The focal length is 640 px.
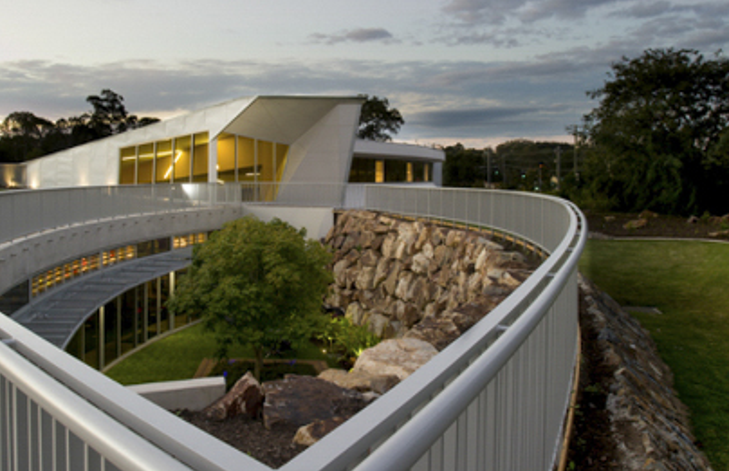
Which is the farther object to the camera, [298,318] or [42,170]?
[42,170]

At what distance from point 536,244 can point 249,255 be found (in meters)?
10.3

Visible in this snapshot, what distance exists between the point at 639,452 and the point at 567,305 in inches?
42.6

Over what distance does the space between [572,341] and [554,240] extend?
6.54 meters

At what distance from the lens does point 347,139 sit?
3271 cm

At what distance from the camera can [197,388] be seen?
7067mm

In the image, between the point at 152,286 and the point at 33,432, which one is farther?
the point at 152,286

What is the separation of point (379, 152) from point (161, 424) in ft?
134

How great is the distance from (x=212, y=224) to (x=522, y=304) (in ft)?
76.1

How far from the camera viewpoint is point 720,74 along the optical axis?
41.0 meters

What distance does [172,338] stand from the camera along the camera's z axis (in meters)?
24.7

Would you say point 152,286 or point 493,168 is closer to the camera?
point 152,286

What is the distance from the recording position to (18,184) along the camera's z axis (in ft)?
166

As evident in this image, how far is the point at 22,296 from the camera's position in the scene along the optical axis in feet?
46.9

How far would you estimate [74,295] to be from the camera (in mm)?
16749

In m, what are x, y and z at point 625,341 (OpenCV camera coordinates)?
(3.13, 1.25, 8.14)

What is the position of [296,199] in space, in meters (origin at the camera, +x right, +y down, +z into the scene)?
(-3.27, -1.77, 30.44)

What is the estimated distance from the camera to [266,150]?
32710mm

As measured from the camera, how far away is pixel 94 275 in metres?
18.3

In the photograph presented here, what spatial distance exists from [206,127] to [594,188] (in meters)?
22.4

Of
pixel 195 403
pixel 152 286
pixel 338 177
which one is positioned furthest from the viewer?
pixel 338 177

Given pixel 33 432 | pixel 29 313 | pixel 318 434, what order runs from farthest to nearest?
pixel 29 313, pixel 318 434, pixel 33 432

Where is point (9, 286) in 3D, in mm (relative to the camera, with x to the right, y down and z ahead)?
(-6404, 892, 11447)
